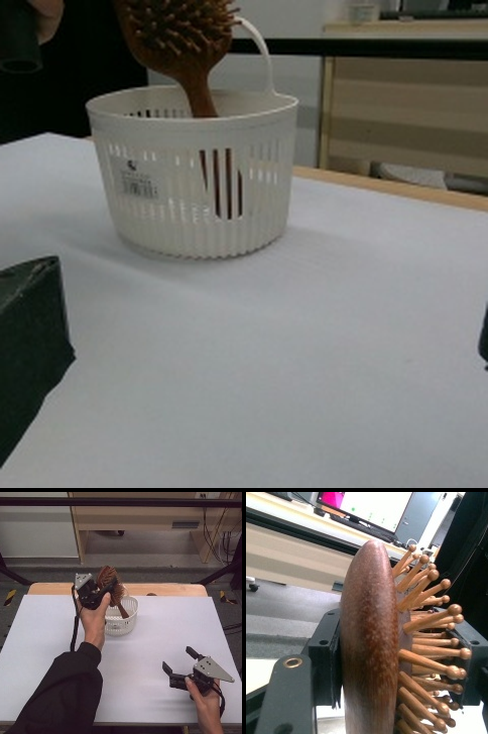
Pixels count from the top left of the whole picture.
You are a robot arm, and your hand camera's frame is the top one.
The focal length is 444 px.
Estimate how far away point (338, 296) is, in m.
0.275
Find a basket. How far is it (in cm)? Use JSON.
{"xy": [198, 184], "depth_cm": 28.6}
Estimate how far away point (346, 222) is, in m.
0.370
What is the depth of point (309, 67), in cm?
143.5
